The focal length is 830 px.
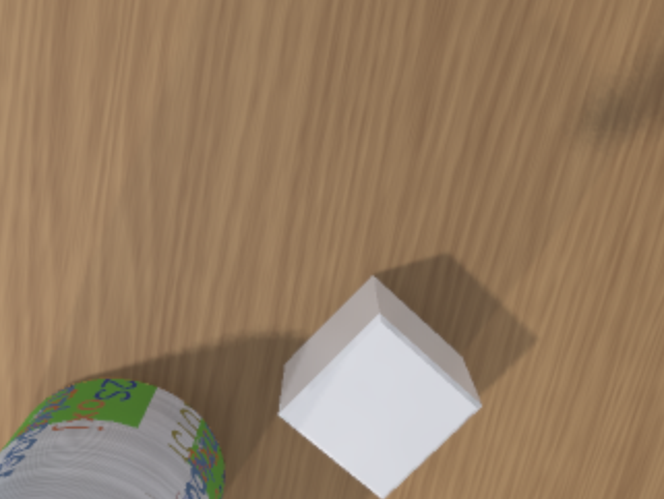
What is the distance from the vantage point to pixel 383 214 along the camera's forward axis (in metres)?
0.282

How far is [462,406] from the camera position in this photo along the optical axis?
0.251 m

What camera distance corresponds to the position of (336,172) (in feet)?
0.915

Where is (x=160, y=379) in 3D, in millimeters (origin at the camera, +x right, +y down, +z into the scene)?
(-60, 46, 297)

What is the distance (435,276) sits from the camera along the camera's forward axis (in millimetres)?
288

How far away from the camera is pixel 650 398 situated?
0.299m

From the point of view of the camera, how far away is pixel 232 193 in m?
0.281

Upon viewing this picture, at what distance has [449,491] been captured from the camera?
308mm

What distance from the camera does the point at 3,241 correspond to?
284mm
